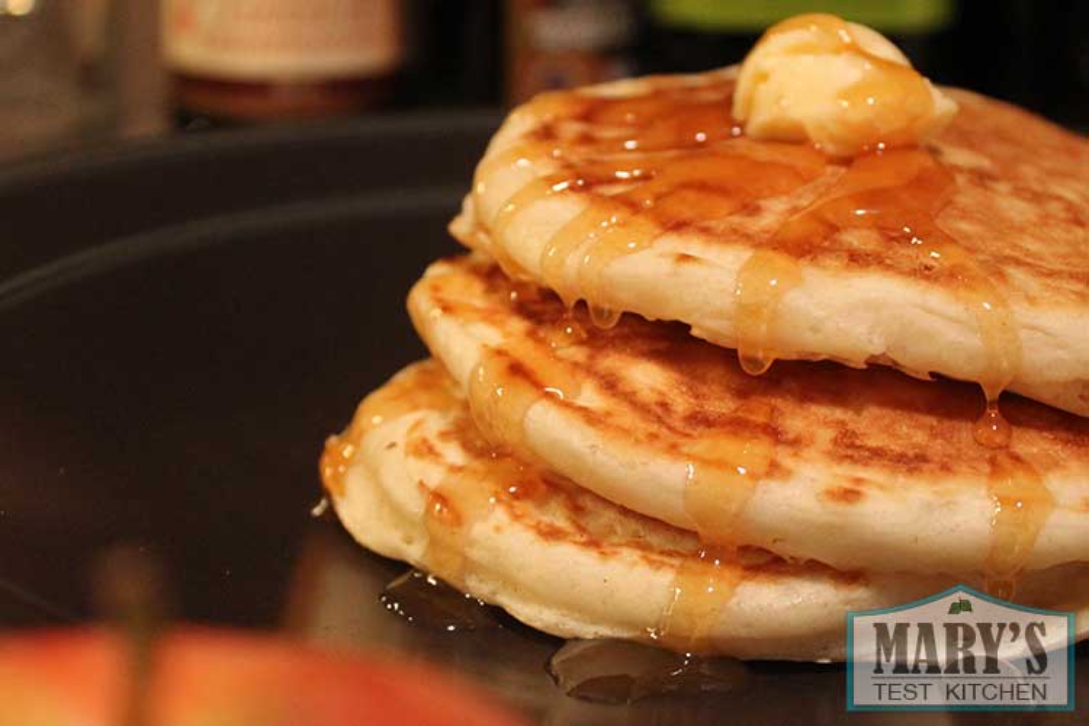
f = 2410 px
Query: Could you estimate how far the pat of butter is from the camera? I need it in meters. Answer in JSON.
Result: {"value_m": 0.333}
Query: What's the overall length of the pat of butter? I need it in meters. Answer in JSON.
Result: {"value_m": 0.030}
